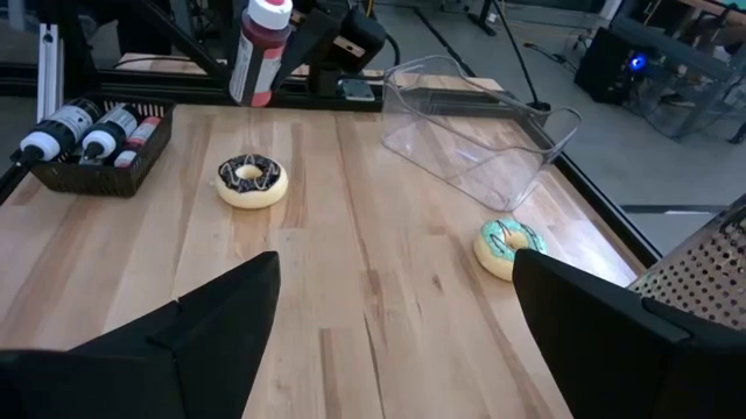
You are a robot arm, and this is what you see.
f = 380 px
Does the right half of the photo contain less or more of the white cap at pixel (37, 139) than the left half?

less

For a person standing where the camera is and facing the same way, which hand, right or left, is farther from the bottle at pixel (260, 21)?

right

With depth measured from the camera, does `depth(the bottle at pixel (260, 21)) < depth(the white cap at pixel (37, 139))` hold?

yes

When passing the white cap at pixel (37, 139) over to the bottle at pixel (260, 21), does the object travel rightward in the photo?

yes

